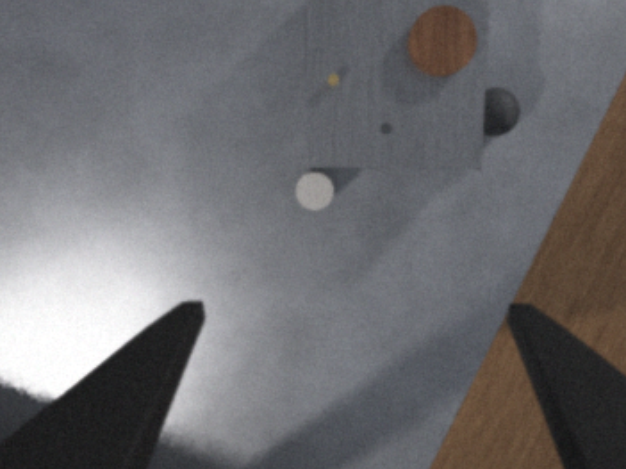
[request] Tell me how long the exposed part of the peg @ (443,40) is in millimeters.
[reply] 14 millimetres
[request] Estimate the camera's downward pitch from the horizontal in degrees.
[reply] 79°
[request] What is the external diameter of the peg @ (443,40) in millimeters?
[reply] 51 millimetres
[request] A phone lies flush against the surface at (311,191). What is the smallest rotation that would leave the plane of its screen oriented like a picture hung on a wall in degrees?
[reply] 90°
